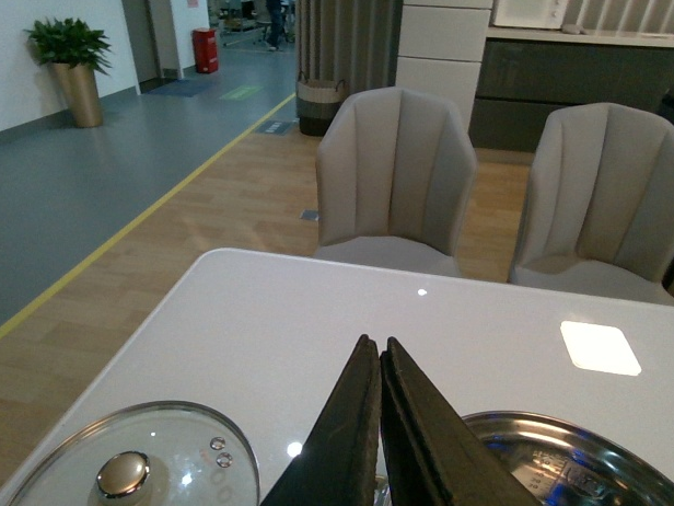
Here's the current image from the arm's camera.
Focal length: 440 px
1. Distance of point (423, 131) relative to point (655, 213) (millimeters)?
701 mm
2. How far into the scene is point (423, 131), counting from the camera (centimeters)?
133 cm
